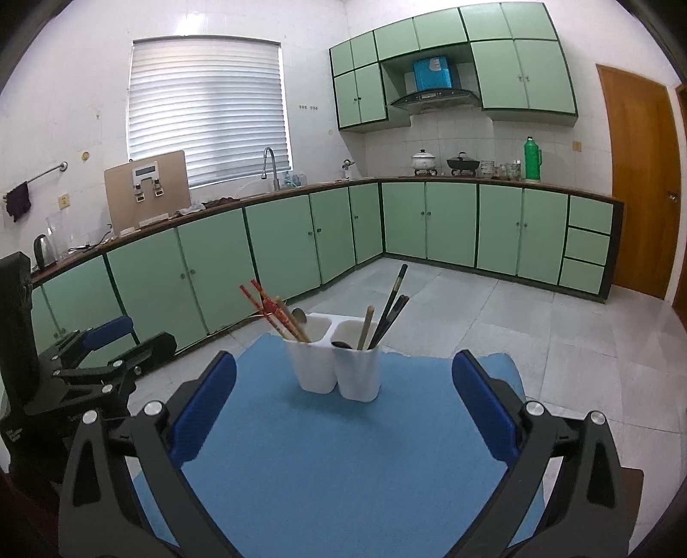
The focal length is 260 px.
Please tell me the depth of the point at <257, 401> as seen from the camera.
approximately 411 mm
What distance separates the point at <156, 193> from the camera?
approximately 1192 mm
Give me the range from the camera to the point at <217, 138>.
approximately 1666 mm
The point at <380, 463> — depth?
approximately 287 mm
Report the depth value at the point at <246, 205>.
approximately 1450 mm
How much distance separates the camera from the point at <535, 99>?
approximately 1166 mm
